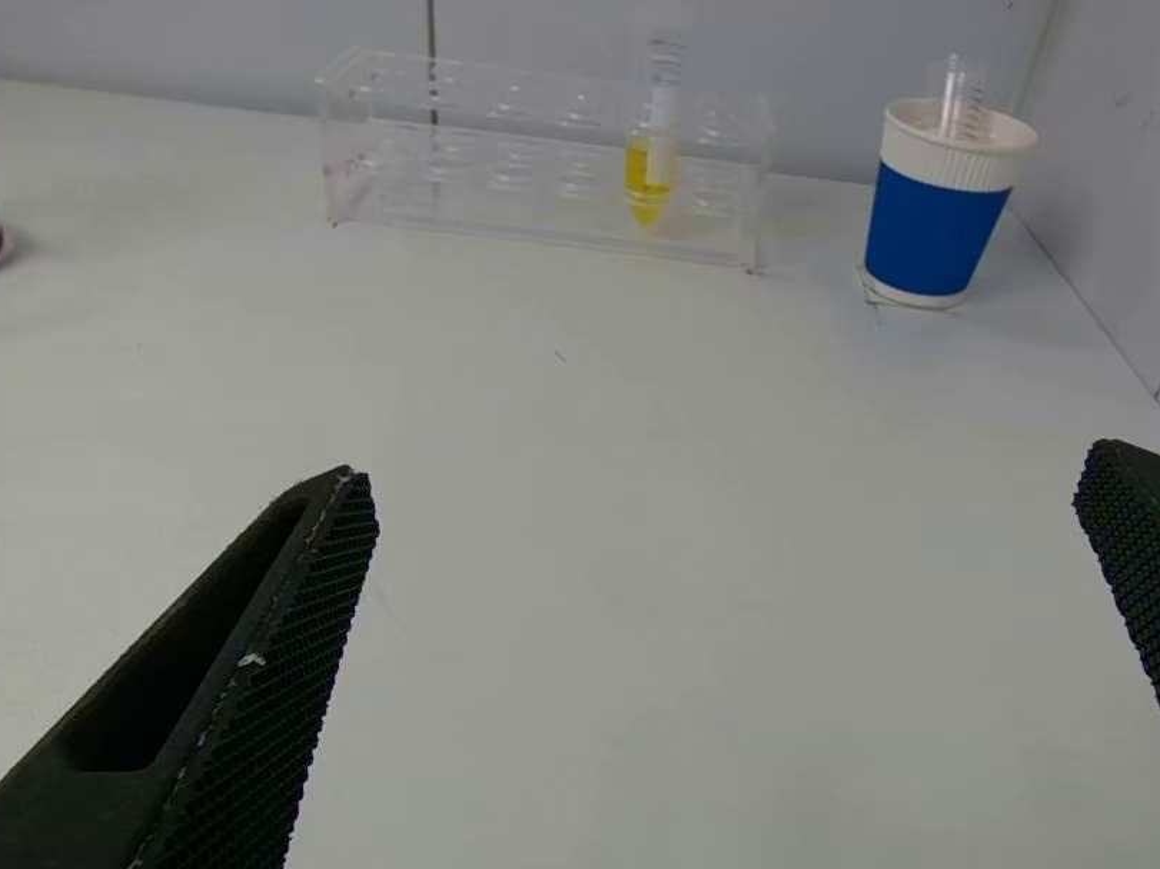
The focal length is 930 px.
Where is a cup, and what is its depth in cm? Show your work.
Pixel: (949, 176)
Edge pixels: (924, 307), (958, 139)
Apparent span = sqrt((958 - 924)**2 + (307 - 139)**2) = 171 px
Physical span ~ 8.8 cm
Distance = focal length * physical span / apparent span = 930 * 8.8 / 171 = 47.9 cm
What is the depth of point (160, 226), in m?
0.481
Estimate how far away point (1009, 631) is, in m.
0.316
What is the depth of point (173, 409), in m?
0.358
